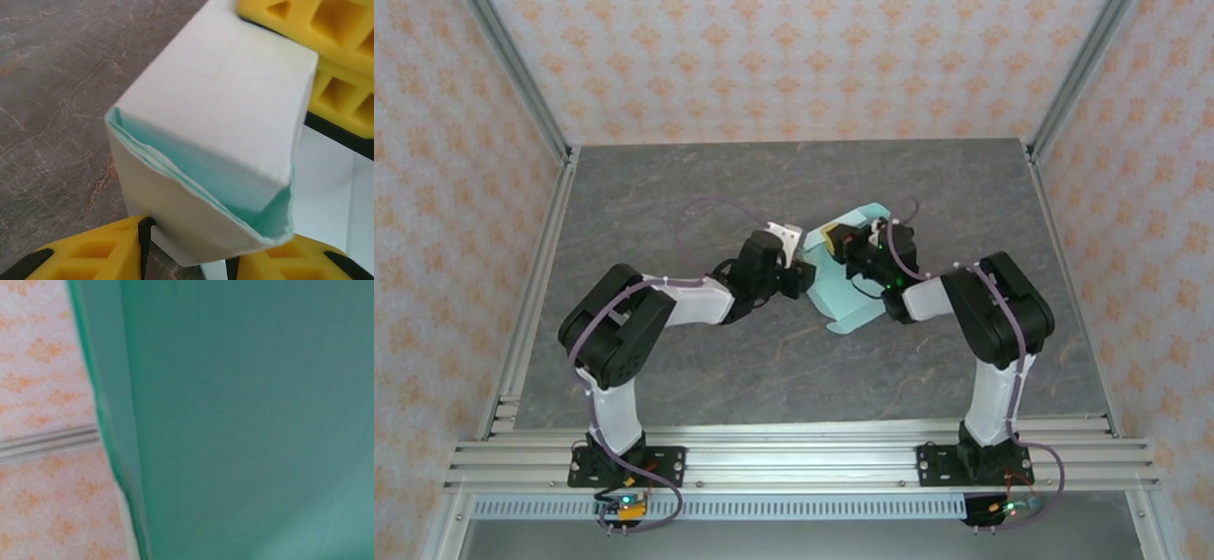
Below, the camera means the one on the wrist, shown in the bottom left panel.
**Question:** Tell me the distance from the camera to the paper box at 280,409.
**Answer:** 8.7 cm

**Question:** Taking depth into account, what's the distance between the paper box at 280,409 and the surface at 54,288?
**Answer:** 42.7 cm

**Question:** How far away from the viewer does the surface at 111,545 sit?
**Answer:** 71.2 cm

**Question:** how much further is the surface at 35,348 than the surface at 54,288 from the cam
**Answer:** 8.4 cm

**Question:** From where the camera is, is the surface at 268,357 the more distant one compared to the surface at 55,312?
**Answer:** no

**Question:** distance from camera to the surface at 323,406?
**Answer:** 9.0 cm

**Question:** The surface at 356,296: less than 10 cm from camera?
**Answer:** yes

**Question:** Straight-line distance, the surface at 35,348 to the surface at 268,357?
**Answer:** 51.4 cm

